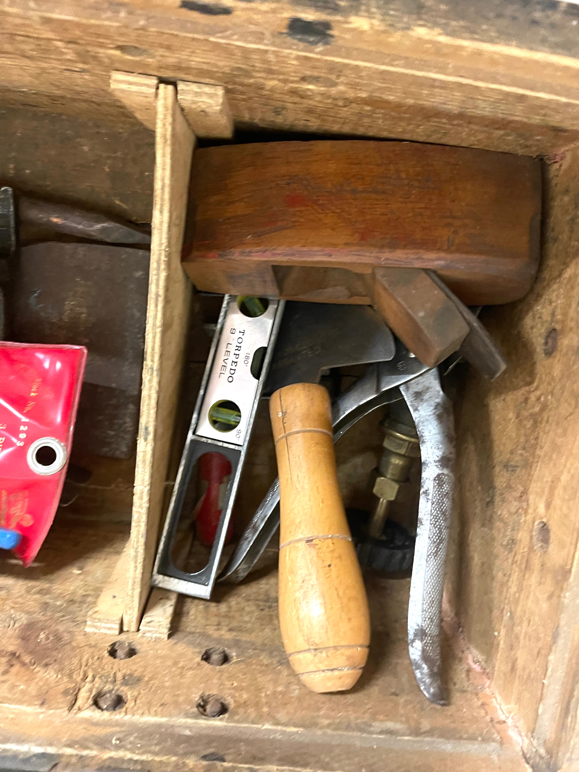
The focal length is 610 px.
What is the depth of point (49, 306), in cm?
39.6
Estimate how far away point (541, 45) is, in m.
0.218
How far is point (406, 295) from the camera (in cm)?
30.3
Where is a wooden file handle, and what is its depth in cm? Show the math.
Pixel: (316, 548)
Endpoints: (297, 384), (334, 689)
Size in pixels = √((334 − 297)² + (689 − 384)²) = 307 px
Real size ≈ 16.2 cm
Depth = focal length × real size / size in pixels = 610 × 16.2 / 307 = 32.2 cm
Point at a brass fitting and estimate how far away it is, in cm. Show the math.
Pixel: (393, 469)
Endpoints: (373, 537), (405, 426)
Size in pixels = √((405 − 373)² + (537 − 426)²) = 116 px
Real size ≈ 7.5 cm
Depth = focal length × real size / size in pixels = 610 × 7.5 / 116 = 39.4 cm
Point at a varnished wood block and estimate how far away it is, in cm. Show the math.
Pixel: (363, 218)
Endpoints: (190, 218), (539, 218)
Size in pixels = 539 − 190 = 349 px
Real size ≈ 17.8 cm
Depth = focal length × real size / size in pixels = 610 × 17.8 / 349 = 31.1 cm
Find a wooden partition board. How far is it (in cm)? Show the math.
Pixel: (160, 334)
Endpoints: (136, 628), (179, 83)
Size in pixels = √((179 − 136)² + (628 − 83)²) = 547 px
Real size ≈ 29.2 cm
Depth = focal length × real size / size in pixels = 610 × 29.2 / 547 = 32.6 cm
